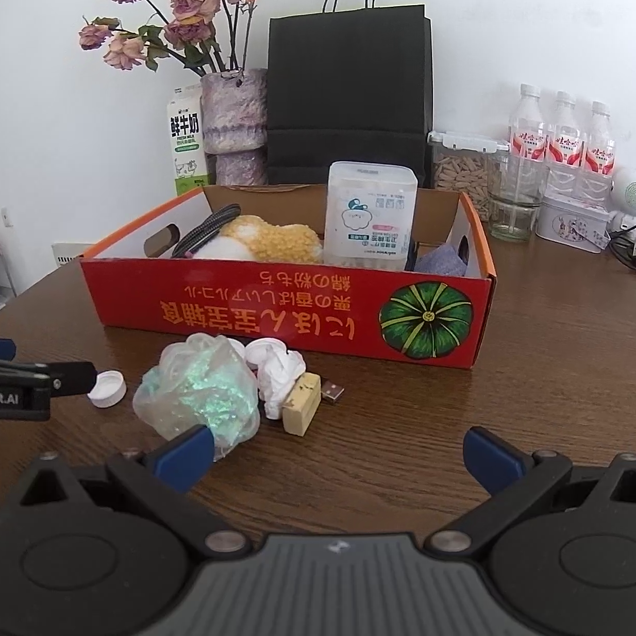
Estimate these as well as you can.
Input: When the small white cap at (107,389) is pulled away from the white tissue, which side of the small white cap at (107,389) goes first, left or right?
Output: left
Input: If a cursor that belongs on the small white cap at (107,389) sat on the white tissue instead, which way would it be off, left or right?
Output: right
